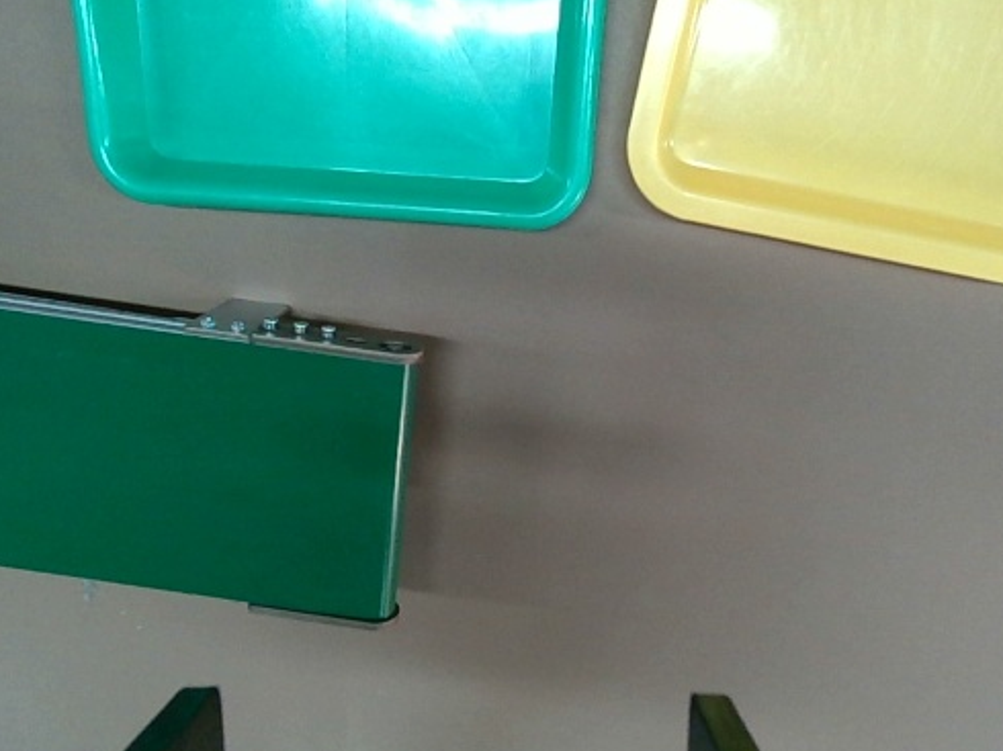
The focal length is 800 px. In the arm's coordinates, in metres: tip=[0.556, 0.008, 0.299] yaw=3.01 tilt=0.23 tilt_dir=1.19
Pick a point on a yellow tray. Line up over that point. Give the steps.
Yellow tray: pixel (930, 99)
Spot straight below the gripper: (520, 350)
Offset right in the picture ≈ 0.205 m
Offset up in the picture ≈ 0.130 m
Picture right, in the arm's axes = (cos(yaw), sin(yaw)) = (cos(3.01), sin(3.01)) = (-0.991, 0.131)
Picture up, in the arm's axes = (-sin(yaw), cos(yaw)) = (-0.131, -0.991)
Move = offset right × picture right + offset up × picture up = 0.205 × (-0.991, 0.131) + 0.130 × (-0.131, -0.991) = (-0.220, -0.102) m
New position = tip + move = (0.556, 0.008) + (-0.220, -0.102) = (0.336, -0.094) m
Length of the move = √((-0.220)² + (-0.102)²) = 0.242 m
Lined up already (within 0.02 m)? 0.242 ≥ 0.02, so no
